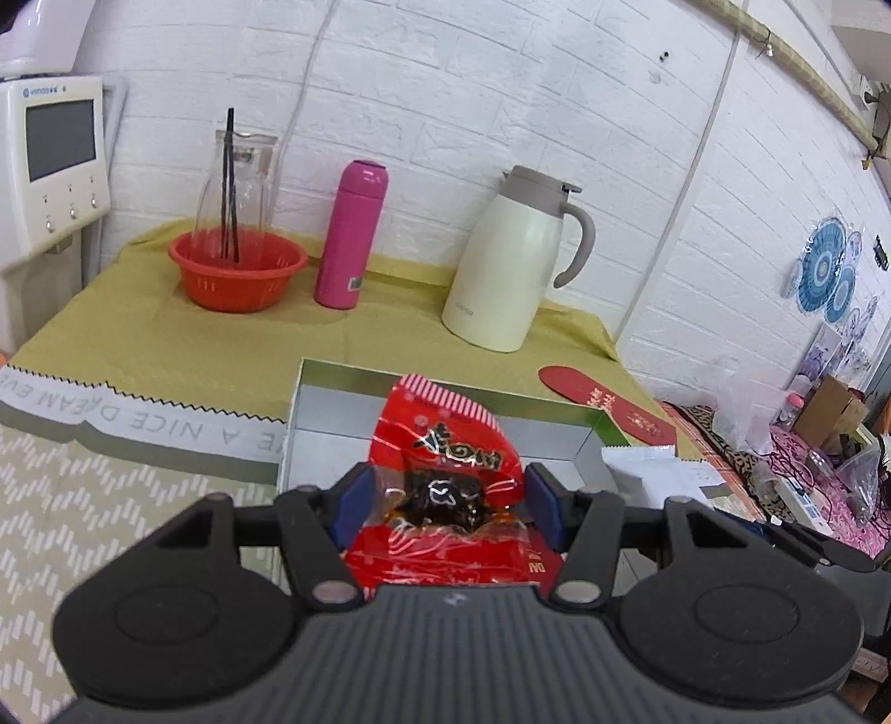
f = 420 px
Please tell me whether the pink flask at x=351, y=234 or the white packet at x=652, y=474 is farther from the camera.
pink flask
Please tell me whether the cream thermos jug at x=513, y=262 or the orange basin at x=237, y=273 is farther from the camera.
cream thermos jug
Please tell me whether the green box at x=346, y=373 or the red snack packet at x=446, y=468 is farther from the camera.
green box
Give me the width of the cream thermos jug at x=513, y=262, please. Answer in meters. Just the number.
0.149
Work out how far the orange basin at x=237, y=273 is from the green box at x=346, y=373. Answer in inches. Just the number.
8.1
